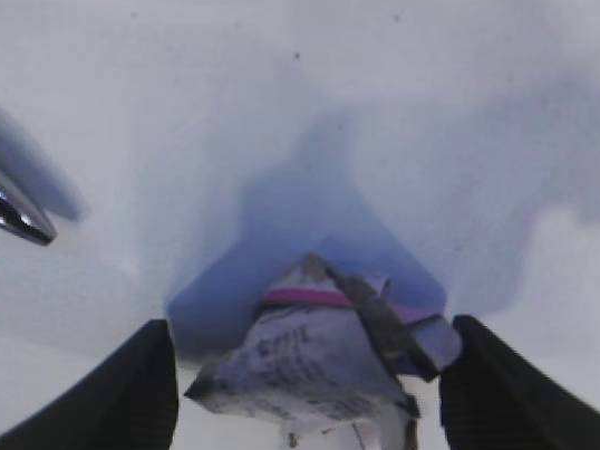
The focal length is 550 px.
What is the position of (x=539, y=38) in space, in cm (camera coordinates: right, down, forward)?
(4.3, -3.3, 9.7)

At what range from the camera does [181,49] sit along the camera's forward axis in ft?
0.325

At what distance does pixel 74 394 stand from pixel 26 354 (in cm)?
5.2

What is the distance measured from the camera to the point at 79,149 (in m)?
0.108

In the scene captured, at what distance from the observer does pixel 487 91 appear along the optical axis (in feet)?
0.333

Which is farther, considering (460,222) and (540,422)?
(460,222)

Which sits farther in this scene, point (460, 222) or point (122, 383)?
point (460, 222)

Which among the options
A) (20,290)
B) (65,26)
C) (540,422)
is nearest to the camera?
(540,422)

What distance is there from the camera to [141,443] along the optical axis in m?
0.098

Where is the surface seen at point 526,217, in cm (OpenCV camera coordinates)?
(4.7, -0.2, 11.4)

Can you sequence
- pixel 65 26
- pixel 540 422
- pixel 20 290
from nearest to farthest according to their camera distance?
pixel 540 422 < pixel 65 26 < pixel 20 290

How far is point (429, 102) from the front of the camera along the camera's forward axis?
10.3 centimetres

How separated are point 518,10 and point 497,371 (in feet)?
0.204

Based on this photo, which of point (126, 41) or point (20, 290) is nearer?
point (126, 41)

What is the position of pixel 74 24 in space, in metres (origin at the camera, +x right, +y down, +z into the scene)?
(-0.040, -0.035, 0.097)

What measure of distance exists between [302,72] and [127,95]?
0.108 feet

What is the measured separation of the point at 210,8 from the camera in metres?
0.096

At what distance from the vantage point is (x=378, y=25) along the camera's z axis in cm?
9.7

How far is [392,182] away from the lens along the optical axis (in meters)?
0.110

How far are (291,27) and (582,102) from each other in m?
0.056

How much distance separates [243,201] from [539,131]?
0.196 feet

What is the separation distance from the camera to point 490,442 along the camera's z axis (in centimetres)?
9.4
